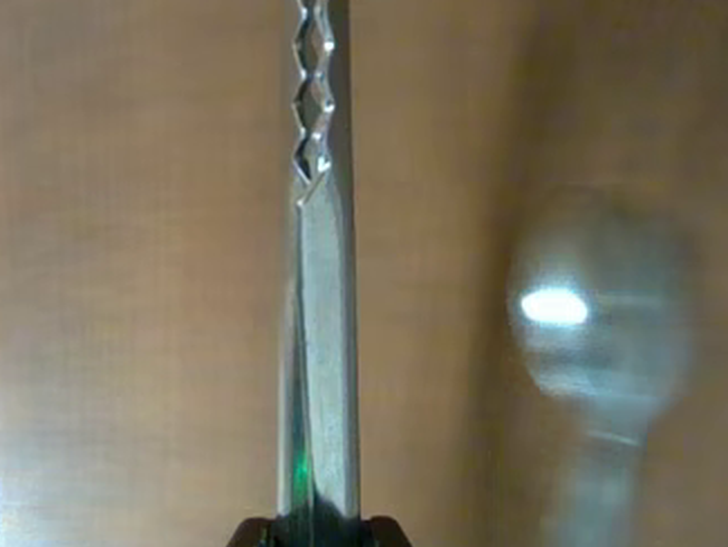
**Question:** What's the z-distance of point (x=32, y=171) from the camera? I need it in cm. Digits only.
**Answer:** 12.9

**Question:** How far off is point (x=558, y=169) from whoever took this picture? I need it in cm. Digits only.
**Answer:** 14.8

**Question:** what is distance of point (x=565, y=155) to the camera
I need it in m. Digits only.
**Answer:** 0.147

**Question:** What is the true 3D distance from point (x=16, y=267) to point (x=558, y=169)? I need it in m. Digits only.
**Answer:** 0.106

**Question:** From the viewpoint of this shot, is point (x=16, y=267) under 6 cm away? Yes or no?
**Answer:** no

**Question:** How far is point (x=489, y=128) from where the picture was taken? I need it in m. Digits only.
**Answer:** 0.143

